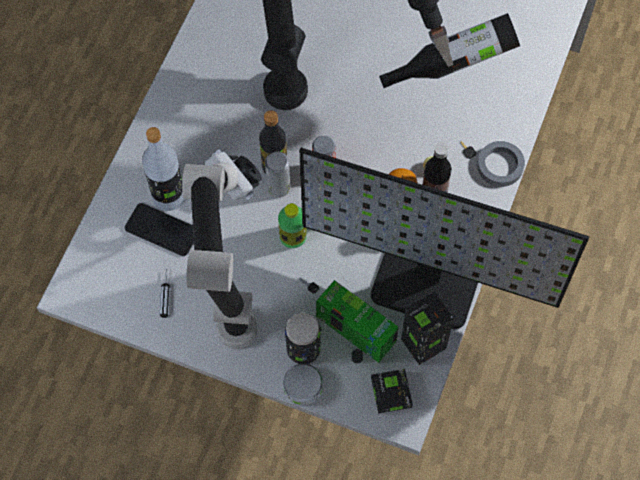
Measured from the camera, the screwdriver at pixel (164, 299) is 2.9 m away.
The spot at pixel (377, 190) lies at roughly 2.6 m from the camera.
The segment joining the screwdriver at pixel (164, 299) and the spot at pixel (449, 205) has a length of 0.7 m.
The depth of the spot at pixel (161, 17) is 4.1 m.
